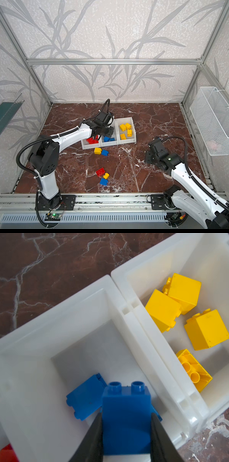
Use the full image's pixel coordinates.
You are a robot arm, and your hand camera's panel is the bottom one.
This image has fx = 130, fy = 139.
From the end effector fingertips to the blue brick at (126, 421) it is 2 cm.
